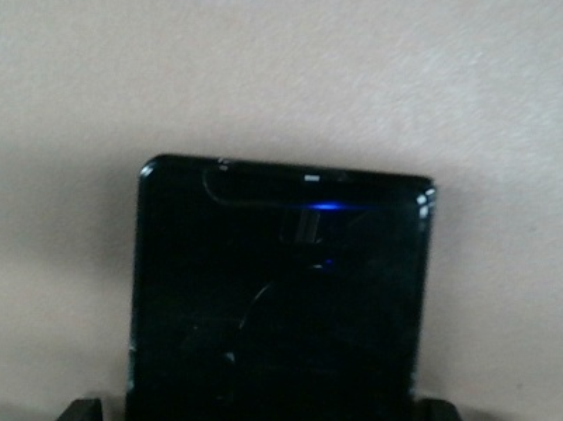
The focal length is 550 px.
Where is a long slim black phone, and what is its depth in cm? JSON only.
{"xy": [280, 341], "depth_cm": 13.0}
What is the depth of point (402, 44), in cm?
13.4
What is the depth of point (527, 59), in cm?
13.3
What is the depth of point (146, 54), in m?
0.14
